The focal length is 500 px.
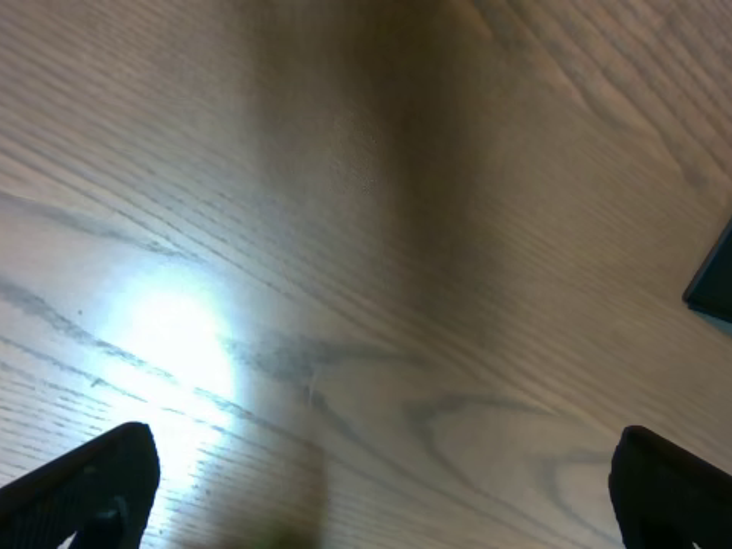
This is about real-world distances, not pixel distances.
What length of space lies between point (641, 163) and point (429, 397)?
0.202 meters

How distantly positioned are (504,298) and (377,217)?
0.322 feet

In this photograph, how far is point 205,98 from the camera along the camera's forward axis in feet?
0.818

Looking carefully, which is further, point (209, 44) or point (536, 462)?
point (536, 462)

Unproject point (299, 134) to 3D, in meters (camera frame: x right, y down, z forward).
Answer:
(-0.035, -0.074, 0.263)

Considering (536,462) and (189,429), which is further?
(536,462)

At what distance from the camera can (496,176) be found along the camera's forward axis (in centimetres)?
29.1

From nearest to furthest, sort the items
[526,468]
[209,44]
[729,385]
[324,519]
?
[209,44] < [324,519] < [526,468] < [729,385]

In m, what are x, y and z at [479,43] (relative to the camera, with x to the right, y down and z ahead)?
(0.063, -0.128, 0.271)

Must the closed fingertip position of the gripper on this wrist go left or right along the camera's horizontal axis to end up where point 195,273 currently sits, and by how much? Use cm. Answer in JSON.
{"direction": "left", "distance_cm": 9.3}

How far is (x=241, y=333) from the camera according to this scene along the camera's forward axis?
0.281m

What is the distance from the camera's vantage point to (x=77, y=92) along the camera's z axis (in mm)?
237

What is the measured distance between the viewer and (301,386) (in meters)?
0.296

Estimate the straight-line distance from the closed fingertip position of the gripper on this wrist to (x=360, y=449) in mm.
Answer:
232

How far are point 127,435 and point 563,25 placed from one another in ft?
0.984

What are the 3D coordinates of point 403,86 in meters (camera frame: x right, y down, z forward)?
(0.020, -0.102, 0.268)

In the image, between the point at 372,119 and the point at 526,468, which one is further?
the point at 526,468

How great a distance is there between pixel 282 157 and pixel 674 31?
25.0 centimetres

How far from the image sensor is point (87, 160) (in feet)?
0.803

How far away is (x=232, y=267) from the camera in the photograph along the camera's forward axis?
27.1 cm

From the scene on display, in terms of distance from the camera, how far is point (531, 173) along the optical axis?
0.969ft

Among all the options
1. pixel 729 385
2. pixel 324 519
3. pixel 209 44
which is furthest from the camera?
pixel 729 385

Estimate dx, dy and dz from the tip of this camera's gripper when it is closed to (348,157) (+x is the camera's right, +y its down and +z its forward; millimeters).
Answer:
(-11, -97, 176)

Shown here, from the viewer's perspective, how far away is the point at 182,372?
0.915 feet

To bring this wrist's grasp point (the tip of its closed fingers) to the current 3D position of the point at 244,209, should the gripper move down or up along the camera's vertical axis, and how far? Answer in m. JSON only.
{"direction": "up", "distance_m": 0.068}

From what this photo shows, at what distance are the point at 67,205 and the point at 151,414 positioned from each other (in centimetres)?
12.1

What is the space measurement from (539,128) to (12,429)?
337 millimetres
